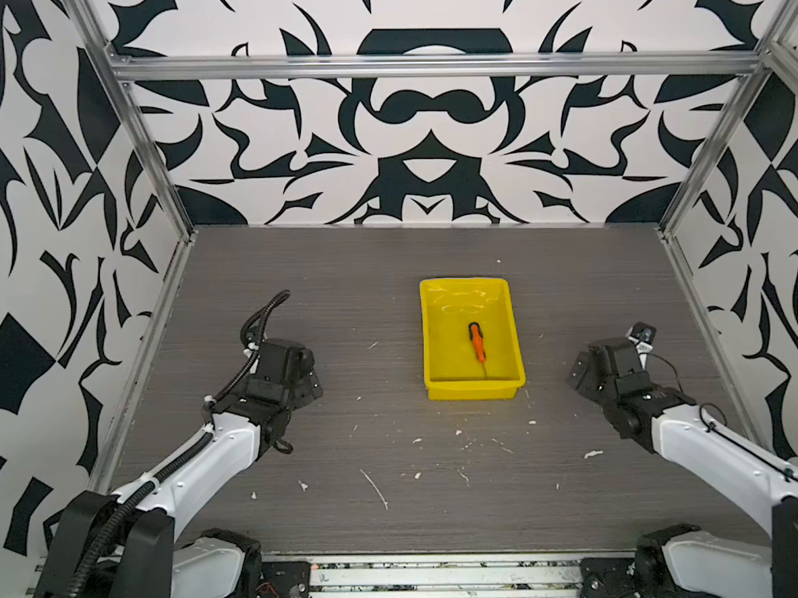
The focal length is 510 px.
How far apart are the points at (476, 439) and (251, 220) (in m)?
0.764
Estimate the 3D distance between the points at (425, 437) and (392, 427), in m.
0.061
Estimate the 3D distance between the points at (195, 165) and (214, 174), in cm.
4.5
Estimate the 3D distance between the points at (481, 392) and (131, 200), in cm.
80.6
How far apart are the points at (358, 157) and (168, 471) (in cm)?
80.2
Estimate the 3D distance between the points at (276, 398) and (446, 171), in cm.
68.3
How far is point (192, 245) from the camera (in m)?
1.224
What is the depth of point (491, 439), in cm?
90.4
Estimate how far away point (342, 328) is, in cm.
104.5
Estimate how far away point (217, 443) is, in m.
0.556
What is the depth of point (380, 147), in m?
1.121
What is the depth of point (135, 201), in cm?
106.6
